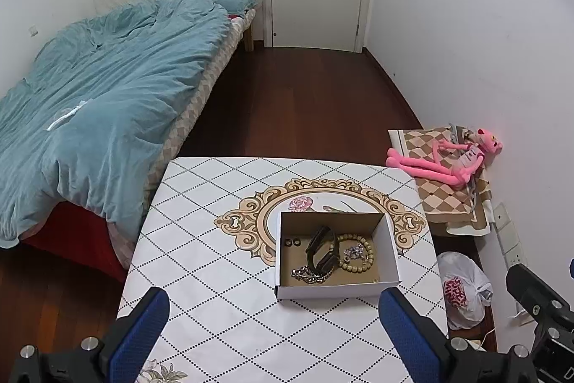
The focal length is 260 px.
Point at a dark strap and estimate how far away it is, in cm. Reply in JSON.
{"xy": [329, 261], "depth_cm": 38.7}
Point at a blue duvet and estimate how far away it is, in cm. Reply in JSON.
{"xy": [80, 132], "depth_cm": 39.1}
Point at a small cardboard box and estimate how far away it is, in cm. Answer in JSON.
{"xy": [376, 226], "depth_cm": 42.3}
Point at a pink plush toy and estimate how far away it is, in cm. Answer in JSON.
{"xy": [469, 162], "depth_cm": 72.0}
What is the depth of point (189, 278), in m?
0.41
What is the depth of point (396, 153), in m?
0.88
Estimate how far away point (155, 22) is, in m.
1.23
